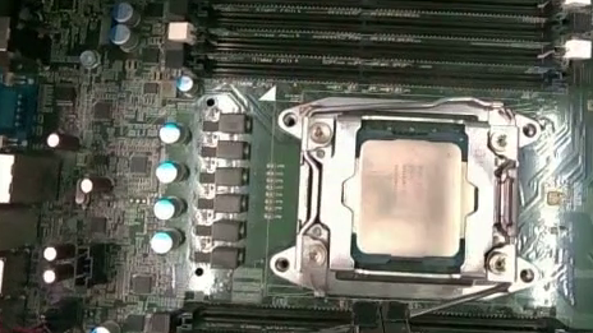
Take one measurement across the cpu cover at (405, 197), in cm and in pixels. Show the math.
Physical span ≈ 8.2 cm
Endpoints: (301, 197), (518, 199)
Apparent span = √((518 - 301)² + (199 - 197)²) = 217 px
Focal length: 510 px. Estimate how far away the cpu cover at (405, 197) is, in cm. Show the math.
Depth = focal length × physical span / apparent span = 510 × 8.2 / 217 = 19.3 cm
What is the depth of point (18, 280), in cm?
18.8
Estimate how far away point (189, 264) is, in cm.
19.5
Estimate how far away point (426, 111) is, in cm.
19.9
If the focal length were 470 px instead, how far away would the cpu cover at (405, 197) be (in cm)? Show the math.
Depth = focal length × physical span / apparent span = 470 × 8.2 / 217 = 17.8 cm
